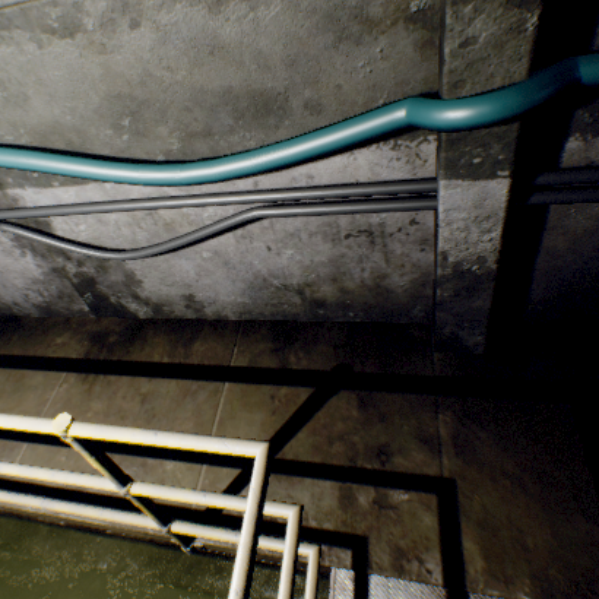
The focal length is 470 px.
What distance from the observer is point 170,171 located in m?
2.19

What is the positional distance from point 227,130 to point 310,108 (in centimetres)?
42

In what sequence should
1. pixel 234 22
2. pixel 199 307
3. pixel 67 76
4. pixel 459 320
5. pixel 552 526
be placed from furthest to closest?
1. pixel 199 307
2. pixel 459 320
3. pixel 552 526
4. pixel 67 76
5. pixel 234 22

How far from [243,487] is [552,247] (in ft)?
6.61

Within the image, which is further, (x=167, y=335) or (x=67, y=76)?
(x=167, y=335)

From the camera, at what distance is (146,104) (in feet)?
6.73

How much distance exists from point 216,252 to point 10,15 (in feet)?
5.21

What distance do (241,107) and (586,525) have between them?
7.76 ft

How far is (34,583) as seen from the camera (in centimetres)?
339

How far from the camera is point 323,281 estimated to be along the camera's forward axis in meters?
2.92

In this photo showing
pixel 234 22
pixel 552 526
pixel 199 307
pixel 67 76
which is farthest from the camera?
pixel 199 307

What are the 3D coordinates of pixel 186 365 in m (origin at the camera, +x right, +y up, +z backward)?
(-0.78, -0.43, -3.17)

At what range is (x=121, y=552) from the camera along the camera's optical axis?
10.9 feet

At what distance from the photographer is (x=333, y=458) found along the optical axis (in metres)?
2.64

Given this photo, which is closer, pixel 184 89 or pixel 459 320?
pixel 184 89

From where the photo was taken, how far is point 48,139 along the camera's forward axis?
2.28m

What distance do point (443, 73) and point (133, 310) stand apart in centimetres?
270

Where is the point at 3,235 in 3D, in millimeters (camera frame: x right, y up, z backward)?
(-2045, 441, -2976)

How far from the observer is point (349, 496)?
250 cm

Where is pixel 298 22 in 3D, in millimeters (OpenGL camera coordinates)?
(-5, 1064, -1690)

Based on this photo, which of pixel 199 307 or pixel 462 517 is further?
pixel 199 307

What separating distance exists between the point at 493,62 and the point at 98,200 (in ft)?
6.96

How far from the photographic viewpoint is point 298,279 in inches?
116
